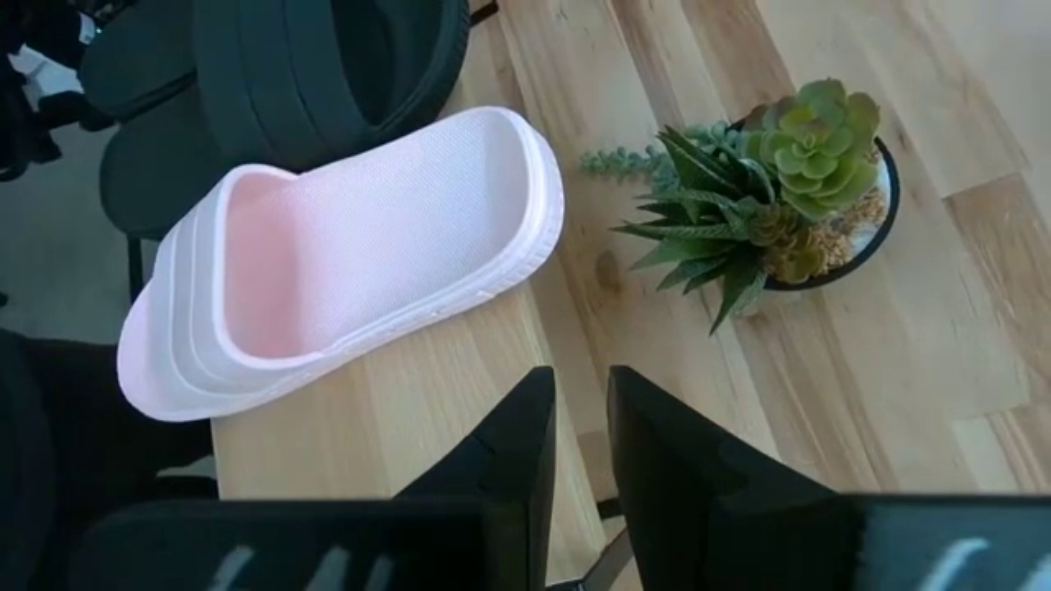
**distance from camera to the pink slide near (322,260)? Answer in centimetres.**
24.8cm.

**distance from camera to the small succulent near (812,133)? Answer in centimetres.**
26.5cm.

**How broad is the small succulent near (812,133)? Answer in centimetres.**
5.8cm.

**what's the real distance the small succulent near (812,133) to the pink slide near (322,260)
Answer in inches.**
9.7in.

